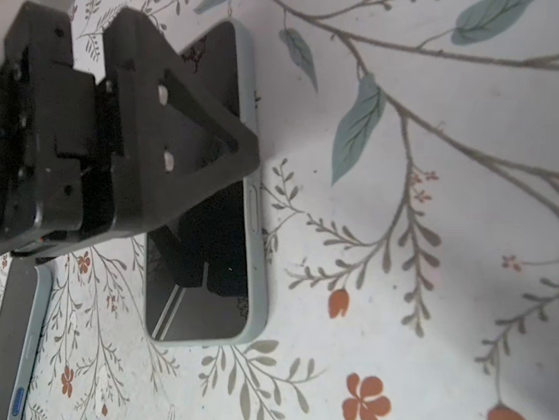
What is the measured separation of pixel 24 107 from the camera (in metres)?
0.110

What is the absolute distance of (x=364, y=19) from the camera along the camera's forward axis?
0.185 m

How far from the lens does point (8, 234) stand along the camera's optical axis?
0.116m

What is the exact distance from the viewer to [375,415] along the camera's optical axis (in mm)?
148

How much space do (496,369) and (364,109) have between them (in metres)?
0.092

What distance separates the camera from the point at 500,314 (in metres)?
0.137

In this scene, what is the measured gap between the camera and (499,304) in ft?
0.451

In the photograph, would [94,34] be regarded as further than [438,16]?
Yes

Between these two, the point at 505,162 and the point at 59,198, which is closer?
the point at 59,198

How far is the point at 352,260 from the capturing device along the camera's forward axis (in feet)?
0.542

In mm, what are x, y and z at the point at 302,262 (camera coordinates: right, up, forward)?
(8, -20, 177)

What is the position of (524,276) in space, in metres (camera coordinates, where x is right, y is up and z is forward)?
(0.065, -0.018, 0.136)

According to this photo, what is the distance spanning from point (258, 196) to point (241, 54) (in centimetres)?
7.0

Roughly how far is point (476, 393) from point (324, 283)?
2.20 inches

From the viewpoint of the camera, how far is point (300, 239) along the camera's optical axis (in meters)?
0.180

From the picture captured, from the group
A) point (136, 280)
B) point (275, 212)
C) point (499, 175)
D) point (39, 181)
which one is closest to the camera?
point (39, 181)

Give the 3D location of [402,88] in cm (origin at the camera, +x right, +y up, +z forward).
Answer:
(4.1, 4.0, 16.9)

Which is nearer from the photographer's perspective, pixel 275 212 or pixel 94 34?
pixel 275 212

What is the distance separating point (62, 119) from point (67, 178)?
0.054ft

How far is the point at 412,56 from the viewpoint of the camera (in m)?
0.170

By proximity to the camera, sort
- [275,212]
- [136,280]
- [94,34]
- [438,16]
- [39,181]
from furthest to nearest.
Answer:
[94,34] → [136,280] → [275,212] → [438,16] → [39,181]

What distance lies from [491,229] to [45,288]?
0.291 metres

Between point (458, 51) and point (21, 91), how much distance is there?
0.141m
